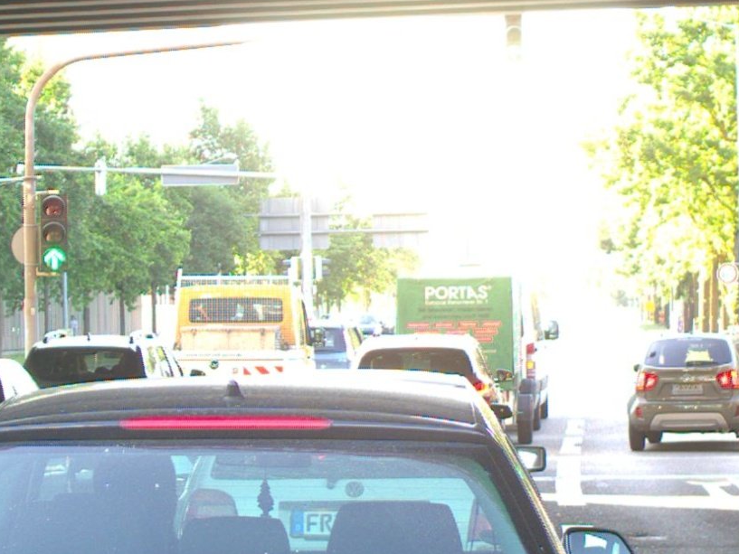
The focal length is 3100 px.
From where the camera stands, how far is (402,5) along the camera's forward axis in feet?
115

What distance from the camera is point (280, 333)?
45.5 metres

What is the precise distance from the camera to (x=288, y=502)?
5.78 metres

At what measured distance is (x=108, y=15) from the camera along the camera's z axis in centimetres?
3572

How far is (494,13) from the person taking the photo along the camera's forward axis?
3576 centimetres
